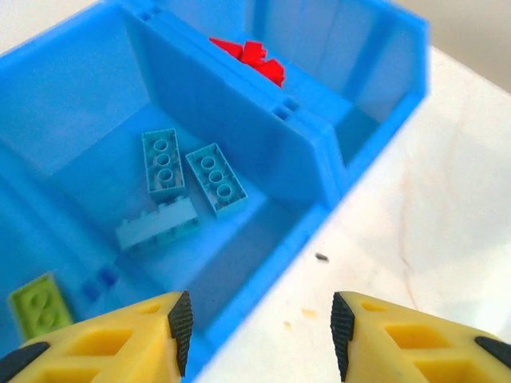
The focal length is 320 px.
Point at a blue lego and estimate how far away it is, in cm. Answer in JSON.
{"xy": [224, 191], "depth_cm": 28.2}
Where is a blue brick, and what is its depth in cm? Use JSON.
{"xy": [172, 219], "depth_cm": 25.3}
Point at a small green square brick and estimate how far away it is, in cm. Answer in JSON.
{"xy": [37, 305], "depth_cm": 23.3}
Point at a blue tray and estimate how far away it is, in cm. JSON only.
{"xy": [130, 68], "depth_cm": 28.1}
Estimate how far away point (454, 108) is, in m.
0.37
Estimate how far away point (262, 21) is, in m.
0.36
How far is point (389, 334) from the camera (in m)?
0.07
